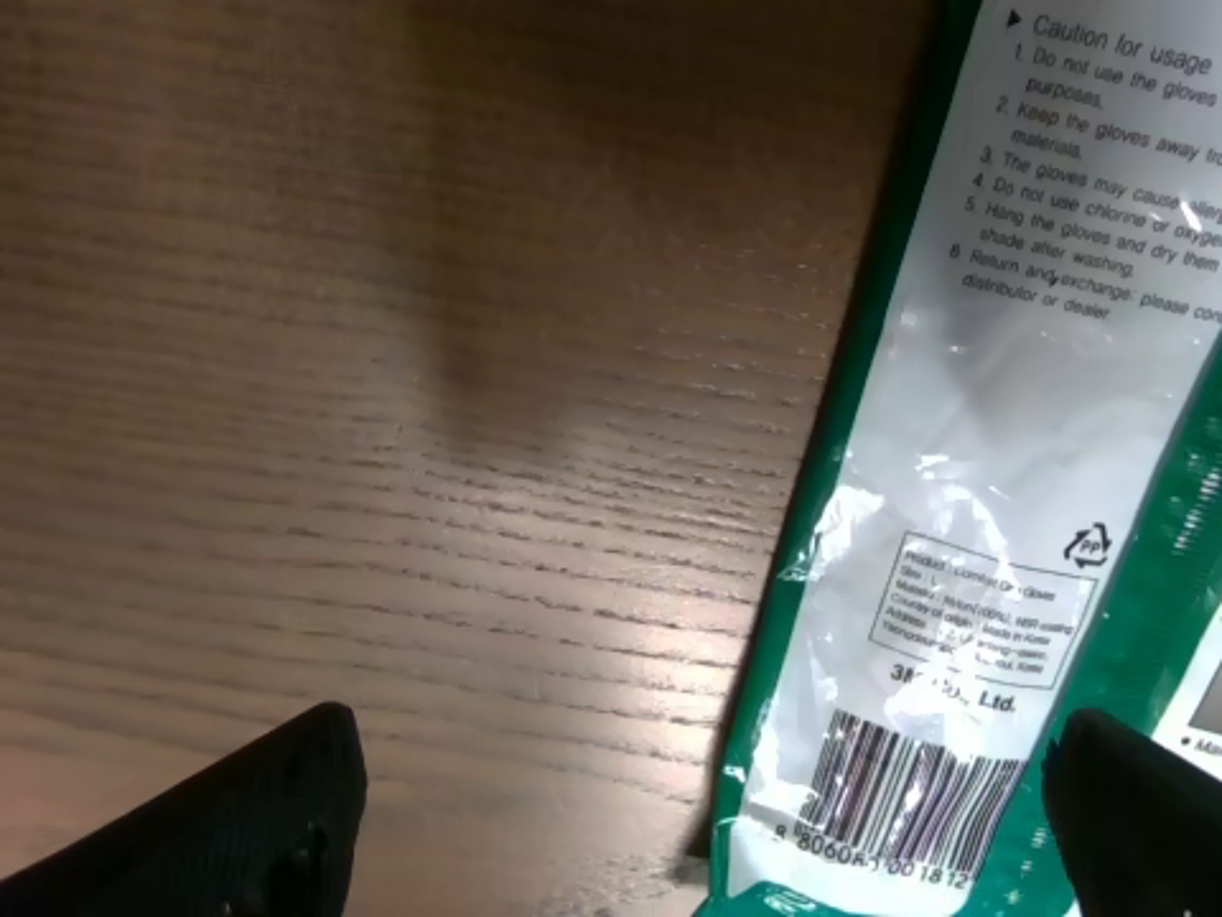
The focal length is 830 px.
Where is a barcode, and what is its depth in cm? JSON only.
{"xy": [907, 803], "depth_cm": 15.2}
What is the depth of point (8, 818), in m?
0.164
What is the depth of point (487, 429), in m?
0.138
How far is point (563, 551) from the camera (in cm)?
14.6
